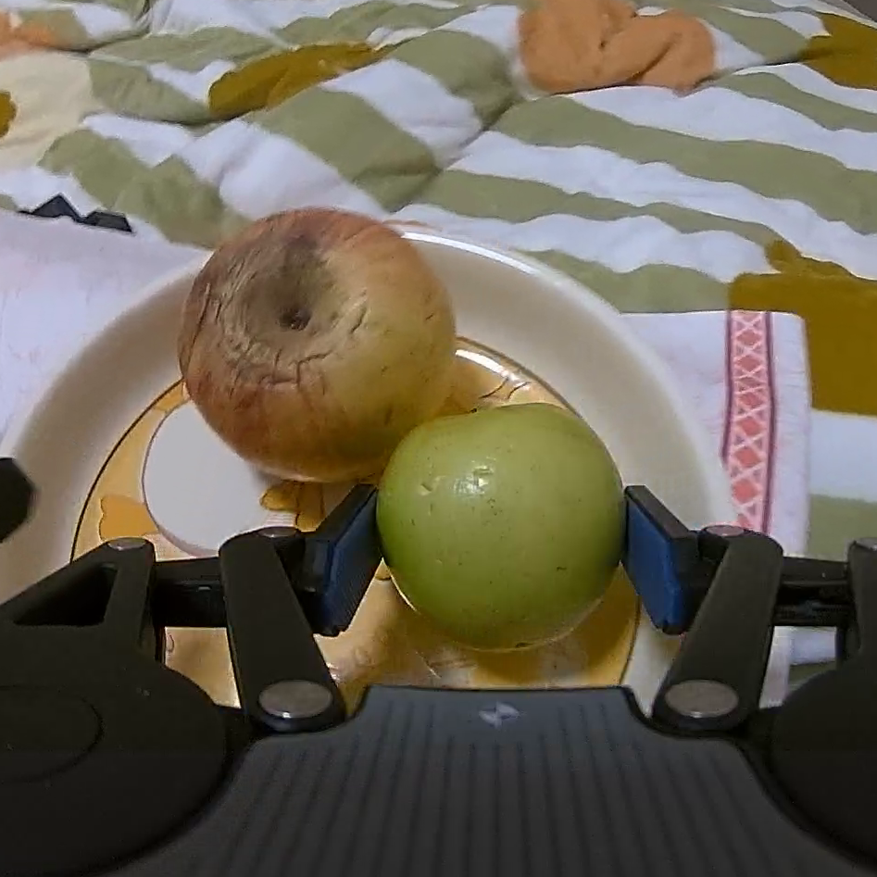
### Which of the two, the green apple or the green-striped quilt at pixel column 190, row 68, is further from the camera? Reply in plain English.
Looking at the green apple and the green-striped quilt, the one further back is the green-striped quilt.

### Would the green apple make it through a 3 inches-wide passage? Reply YES or NO.
YES

